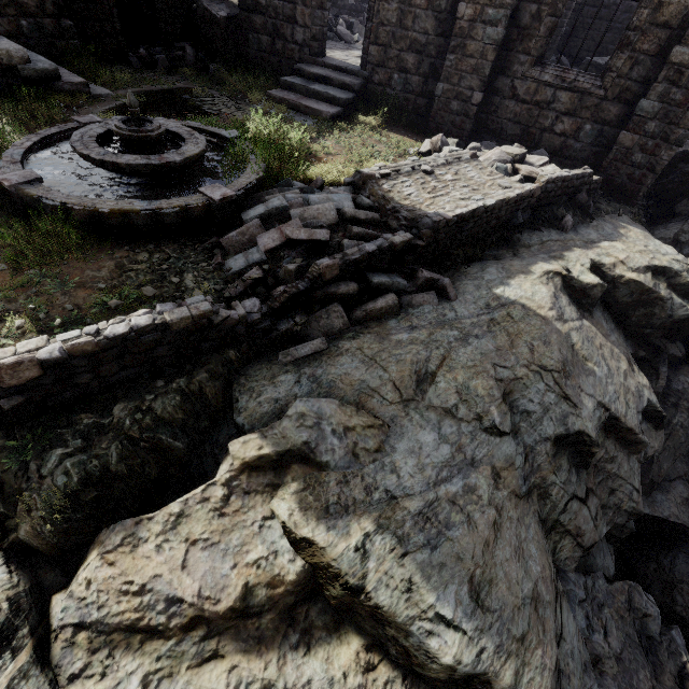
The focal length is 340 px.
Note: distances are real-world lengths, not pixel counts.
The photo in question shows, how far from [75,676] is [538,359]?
5.78 meters

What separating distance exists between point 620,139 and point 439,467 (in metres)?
10.2

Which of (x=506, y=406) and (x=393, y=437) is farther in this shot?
(x=506, y=406)

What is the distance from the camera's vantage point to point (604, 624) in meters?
4.31

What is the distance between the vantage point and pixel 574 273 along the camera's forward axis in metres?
6.66

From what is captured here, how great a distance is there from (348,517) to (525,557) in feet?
6.53

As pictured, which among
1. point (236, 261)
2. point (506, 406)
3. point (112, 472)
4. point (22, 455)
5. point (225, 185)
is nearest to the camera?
point (22, 455)

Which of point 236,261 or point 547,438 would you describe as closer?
point 547,438

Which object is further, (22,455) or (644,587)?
(644,587)

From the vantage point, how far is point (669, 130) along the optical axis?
8242mm

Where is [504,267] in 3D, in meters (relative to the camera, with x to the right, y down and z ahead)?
(3.02, -1.45, 6.51)

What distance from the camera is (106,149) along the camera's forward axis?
5887 millimetres

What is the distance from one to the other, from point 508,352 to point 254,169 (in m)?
5.40

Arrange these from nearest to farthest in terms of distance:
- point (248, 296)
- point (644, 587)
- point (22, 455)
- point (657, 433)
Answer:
1. point (22, 455)
2. point (248, 296)
3. point (657, 433)
4. point (644, 587)

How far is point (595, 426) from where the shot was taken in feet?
16.0

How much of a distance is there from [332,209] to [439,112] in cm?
750

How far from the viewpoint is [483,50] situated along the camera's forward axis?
906 centimetres

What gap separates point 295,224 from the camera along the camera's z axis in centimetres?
520

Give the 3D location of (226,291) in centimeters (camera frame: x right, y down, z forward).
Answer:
(-161, -73, 471)

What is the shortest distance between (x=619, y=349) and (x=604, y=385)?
2.03 metres

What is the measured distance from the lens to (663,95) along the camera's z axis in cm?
796

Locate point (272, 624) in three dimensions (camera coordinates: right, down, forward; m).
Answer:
(-0.62, 2.44, 3.00)

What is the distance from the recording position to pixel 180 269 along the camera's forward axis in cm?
491
